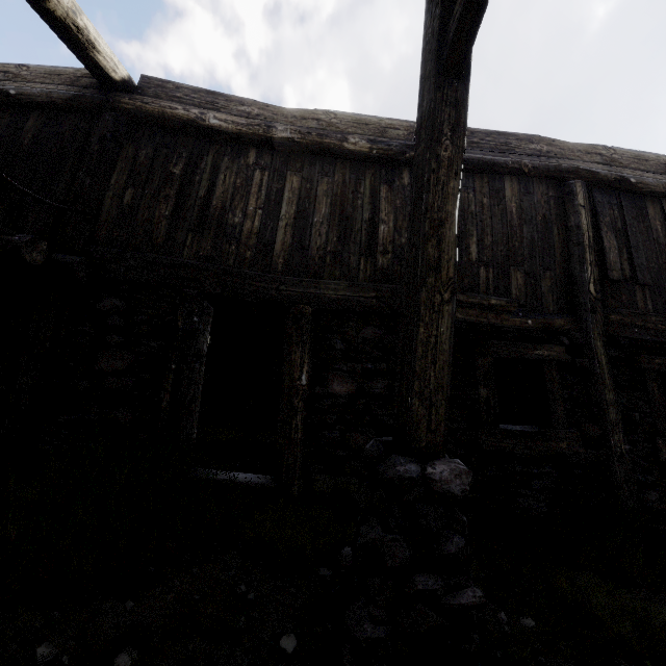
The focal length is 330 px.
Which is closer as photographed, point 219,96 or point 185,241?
point 185,241

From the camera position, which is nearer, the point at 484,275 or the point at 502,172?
the point at 484,275

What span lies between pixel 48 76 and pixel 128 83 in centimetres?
121

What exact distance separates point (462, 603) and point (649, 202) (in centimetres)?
665

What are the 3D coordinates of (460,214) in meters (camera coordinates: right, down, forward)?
(1.92, -1.78, 5.02)

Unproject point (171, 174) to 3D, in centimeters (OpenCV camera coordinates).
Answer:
(-229, -225, 472)

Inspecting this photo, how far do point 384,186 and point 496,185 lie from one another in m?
1.79

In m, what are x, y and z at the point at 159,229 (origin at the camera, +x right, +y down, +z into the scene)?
(-2.37, -1.42, 4.55)

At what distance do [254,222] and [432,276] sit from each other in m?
3.29

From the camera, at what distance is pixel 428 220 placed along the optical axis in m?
2.29

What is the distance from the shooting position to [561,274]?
497cm

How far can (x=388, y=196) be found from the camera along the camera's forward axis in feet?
16.5

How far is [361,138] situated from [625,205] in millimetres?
4327

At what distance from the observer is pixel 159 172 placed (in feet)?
15.7

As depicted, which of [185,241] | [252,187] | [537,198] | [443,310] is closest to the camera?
[443,310]

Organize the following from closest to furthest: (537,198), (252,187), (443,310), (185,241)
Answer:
(443,310) → (185,241) → (252,187) → (537,198)

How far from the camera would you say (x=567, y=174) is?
5.27 metres

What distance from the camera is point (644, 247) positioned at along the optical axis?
517 cm

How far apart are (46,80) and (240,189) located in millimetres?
3352

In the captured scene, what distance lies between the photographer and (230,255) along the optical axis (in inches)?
181

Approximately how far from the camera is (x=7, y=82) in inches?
190

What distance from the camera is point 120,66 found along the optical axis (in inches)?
187
